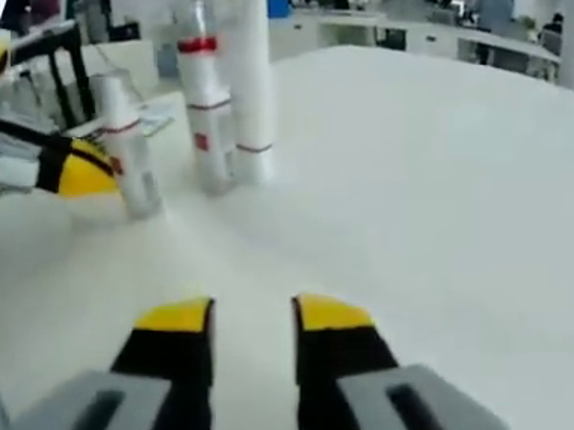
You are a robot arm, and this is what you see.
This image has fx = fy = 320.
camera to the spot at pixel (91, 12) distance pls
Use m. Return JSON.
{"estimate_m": 3.282}
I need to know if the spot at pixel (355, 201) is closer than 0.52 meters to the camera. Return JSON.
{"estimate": true}
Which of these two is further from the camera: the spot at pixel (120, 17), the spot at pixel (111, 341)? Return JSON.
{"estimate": "spot at pixel (120, 17)"}
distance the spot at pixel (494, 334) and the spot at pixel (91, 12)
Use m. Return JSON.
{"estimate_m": 5.253}
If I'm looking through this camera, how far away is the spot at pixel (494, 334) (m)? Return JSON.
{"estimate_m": 0.159}
